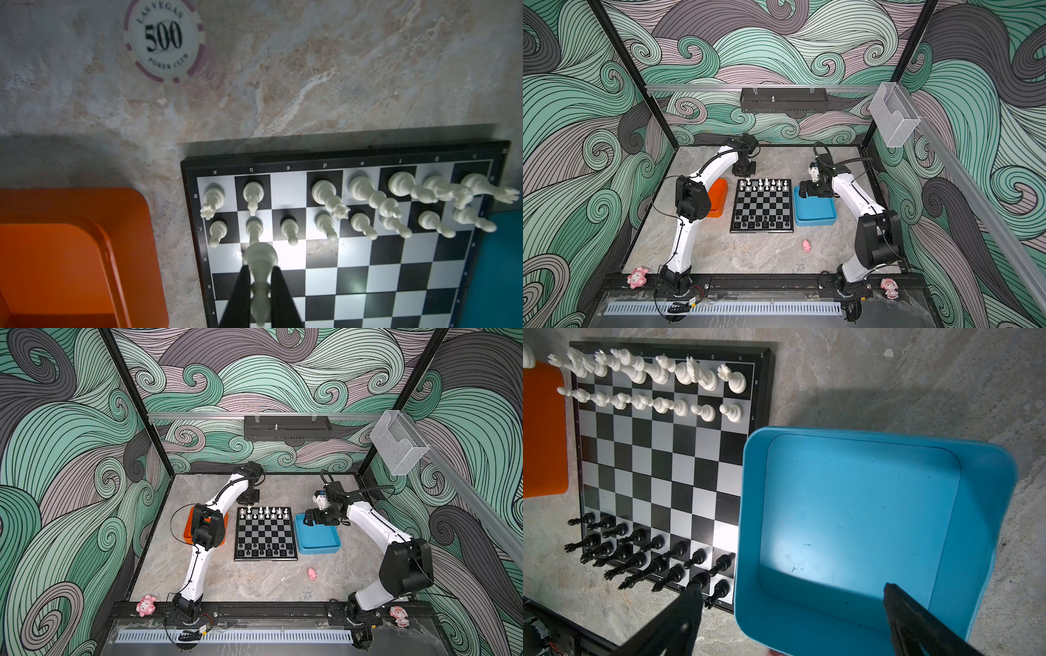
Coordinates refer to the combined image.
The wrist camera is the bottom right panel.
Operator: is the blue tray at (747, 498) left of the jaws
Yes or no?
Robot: Yes.
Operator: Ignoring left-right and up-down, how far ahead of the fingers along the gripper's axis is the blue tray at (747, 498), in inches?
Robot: 3.3 inches ahead.
